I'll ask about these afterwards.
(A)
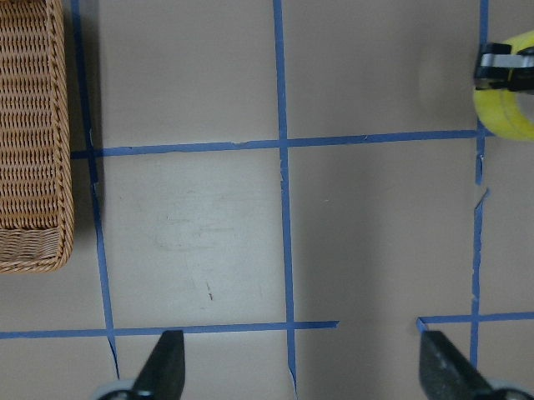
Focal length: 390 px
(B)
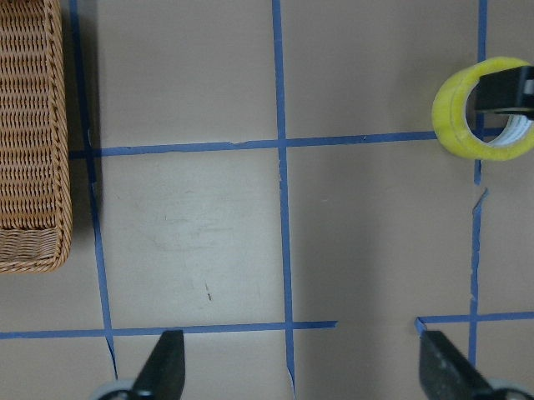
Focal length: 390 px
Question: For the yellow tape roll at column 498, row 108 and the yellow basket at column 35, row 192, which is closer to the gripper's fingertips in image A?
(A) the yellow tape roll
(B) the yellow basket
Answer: A

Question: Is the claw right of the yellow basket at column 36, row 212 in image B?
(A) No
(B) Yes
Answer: B

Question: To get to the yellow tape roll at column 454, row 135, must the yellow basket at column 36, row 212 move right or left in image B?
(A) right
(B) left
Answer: A

